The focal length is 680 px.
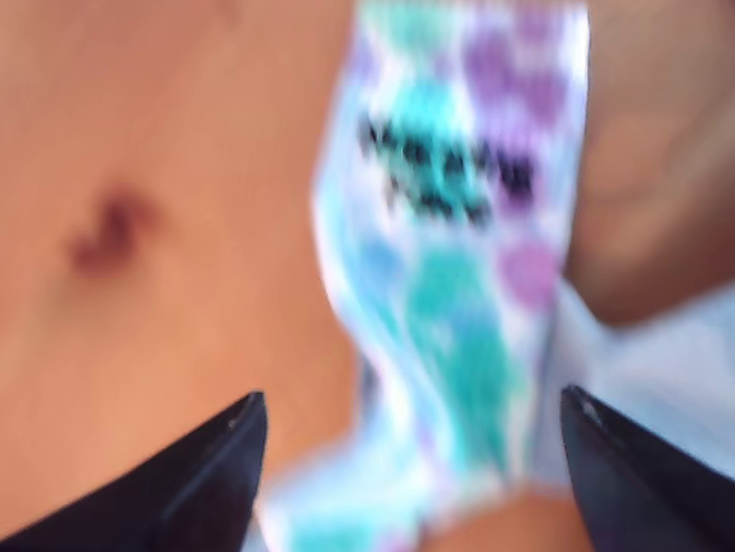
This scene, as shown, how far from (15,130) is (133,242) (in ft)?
0.19

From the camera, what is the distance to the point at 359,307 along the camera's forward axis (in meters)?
0.20

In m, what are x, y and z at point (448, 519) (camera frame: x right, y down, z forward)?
(0.027, 0.080, 0.225)

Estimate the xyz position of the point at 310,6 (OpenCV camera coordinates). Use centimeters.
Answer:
(-1.8, -8.7, 21.9)

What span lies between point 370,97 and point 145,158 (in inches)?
3.30

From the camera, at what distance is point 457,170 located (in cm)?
19.7

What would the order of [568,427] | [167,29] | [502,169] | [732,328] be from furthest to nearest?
1. [167,29]
2. [502,169]
3. [732,328]
4. [568,427]

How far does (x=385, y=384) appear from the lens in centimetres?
19.8

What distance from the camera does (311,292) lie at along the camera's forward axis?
0.23 metres

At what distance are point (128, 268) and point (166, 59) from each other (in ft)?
0.24

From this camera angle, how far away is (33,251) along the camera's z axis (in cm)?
24.4

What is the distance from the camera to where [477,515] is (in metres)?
0.22

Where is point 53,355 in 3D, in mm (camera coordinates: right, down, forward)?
(-111, 28, 246)

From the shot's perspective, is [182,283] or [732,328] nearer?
[732,328]

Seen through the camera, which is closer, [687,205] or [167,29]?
[687,205]

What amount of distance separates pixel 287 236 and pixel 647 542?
0.509ft

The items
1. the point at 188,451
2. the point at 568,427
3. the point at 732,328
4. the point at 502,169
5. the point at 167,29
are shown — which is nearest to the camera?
the point at 188,451

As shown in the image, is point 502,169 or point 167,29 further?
point 167,29

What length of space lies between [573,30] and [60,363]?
20.2 cm

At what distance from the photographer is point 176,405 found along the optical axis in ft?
0.78

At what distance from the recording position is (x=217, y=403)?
0.24 metres

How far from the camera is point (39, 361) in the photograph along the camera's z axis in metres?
0.25

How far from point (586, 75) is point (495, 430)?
0.11 meters
